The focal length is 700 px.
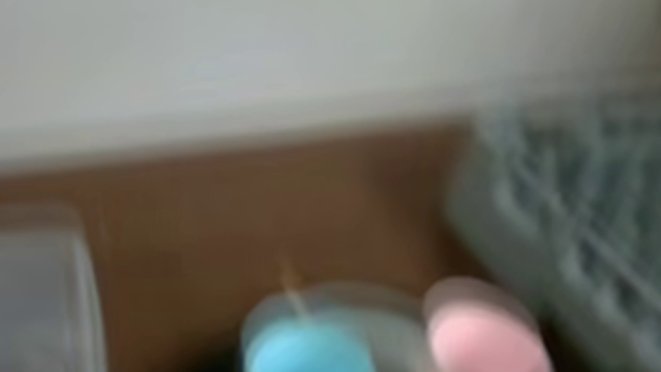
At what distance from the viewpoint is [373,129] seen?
0.83 m

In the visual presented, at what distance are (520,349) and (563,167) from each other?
30.8 centimetres

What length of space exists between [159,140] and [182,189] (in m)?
0.08

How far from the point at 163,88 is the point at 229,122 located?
0.297 feet

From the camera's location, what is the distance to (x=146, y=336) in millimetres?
532

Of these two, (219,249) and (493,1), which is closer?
(219,249)

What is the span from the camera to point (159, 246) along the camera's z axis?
2.014 ft

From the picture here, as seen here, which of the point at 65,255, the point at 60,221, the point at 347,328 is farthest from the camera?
the point at 60,221

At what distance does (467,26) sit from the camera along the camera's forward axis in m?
0.82

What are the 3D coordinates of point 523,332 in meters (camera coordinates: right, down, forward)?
(0.126, 0.097, 0.475)

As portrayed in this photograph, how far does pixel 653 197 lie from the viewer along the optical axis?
0.72 m

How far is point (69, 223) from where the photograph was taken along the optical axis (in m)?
0.62

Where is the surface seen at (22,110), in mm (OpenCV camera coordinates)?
(-296, -73, 641)

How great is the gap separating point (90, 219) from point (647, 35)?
76.0cm

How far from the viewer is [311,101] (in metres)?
0.79

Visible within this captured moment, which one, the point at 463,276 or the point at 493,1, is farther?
the point at 493,1

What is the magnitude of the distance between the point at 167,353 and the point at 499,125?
38.1 centimetres

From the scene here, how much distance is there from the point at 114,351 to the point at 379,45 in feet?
1.46

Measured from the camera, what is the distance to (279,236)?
0.65 meters

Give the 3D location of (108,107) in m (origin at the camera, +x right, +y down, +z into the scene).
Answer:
(-0.224, -0.079, 0.679)

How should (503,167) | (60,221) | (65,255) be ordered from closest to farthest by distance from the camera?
(65,255), (60,221), (503,167)

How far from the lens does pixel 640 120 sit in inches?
30.60

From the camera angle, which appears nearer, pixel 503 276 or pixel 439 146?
pixel 503 276
